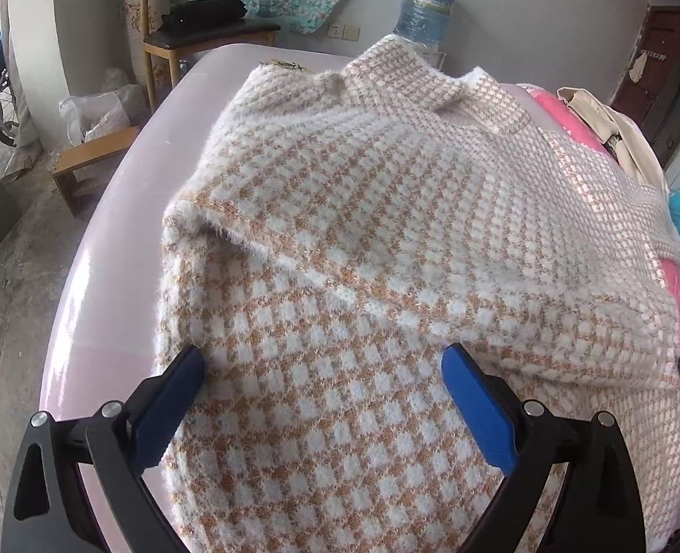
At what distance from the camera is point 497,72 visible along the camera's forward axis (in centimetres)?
133.3

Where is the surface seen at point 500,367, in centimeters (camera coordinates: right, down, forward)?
(7.2, 4.1, 11.5)

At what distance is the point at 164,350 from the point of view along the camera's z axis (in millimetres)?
96

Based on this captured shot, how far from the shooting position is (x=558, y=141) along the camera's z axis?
0.910ft

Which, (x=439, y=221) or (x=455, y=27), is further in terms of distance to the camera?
(x=455, y=27)

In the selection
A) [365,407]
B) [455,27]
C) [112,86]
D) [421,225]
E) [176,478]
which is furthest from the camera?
[455,27]

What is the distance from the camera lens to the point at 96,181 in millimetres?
635

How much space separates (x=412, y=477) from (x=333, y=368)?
0.182 ft

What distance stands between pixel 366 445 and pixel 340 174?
0.406 feet

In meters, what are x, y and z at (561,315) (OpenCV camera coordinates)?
(0.107, 0.019, 0.114)

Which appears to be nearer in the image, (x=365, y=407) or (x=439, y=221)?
(x=365, y=407)

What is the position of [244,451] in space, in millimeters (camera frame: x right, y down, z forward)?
(-32, 61, 87)

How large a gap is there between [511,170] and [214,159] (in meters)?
0.234

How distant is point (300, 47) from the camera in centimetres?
115.5

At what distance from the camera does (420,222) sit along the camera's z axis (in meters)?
0.144

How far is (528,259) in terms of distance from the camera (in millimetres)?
142

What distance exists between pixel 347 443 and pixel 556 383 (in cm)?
11.0

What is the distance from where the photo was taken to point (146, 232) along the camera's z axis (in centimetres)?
13.3

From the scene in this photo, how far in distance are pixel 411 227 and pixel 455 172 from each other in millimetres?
71

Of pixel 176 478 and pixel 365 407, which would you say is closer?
pixel 176 478

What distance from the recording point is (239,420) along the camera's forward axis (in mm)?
92

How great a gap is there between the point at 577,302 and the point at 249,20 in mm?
1134

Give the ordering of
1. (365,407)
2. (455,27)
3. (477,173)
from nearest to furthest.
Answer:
(365,407) < (477,173) < (455,27)
